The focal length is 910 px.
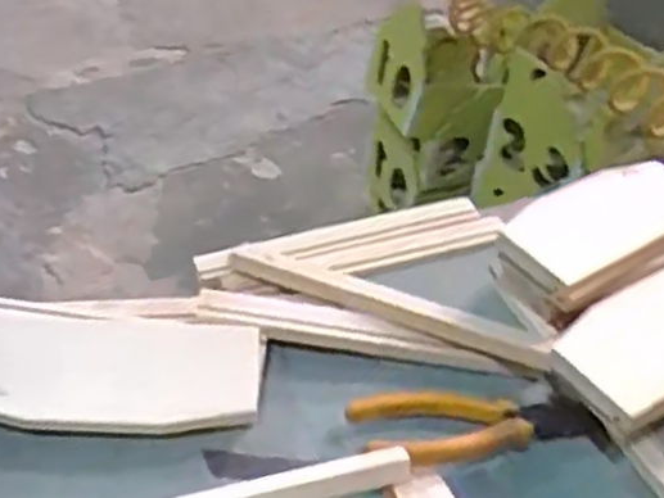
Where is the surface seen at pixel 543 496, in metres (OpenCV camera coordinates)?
(0.123, 0.143, 0.528)

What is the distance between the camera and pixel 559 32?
3.370 ft

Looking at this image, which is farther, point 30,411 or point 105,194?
point 105,194

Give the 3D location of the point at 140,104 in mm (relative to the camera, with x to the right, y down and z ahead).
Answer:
(-322, -243, 1517)

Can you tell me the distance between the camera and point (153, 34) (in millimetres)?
1743

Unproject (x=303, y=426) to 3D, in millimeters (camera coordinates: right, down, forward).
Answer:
(-17, 108, 549)

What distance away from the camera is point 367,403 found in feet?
1.773

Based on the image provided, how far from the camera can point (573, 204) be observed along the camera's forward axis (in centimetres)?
63.9

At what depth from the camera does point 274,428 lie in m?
0.546

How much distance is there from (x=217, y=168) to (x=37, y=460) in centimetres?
102.3

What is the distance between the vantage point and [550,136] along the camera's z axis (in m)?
1.108

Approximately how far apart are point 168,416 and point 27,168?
105.4 cm

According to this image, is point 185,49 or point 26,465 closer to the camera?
point 26,465

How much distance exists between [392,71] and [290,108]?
42.2 cm

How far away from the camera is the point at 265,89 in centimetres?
176.8

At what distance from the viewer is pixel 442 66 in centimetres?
128.0

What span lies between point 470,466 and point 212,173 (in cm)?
102.7

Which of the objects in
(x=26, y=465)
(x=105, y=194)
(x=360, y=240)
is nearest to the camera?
(x=26, y=465)

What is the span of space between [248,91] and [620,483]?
1.316 m

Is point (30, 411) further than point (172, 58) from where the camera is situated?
No

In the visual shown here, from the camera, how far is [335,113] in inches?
62.53

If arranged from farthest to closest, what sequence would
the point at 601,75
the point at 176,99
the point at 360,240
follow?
the point at 176,99 > the point at 601,75 > the point at 360,240

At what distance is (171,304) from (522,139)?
653 millimetres
